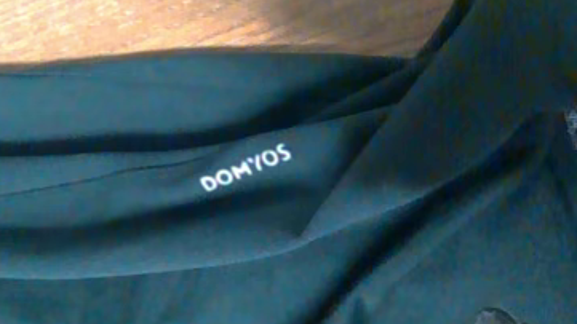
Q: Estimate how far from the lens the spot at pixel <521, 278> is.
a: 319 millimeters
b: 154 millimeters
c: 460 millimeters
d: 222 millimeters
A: d
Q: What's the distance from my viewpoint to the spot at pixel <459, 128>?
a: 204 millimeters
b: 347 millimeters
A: a
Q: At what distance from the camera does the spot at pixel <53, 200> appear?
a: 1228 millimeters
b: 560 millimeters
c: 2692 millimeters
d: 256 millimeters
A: d
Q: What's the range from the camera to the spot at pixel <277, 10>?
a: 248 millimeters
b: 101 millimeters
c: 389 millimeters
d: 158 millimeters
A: a
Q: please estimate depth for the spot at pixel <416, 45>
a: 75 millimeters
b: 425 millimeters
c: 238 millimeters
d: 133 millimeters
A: c
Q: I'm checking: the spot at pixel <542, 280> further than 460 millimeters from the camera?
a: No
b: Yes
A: a
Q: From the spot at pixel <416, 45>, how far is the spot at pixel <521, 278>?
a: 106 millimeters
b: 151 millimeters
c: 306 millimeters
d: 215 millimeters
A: a
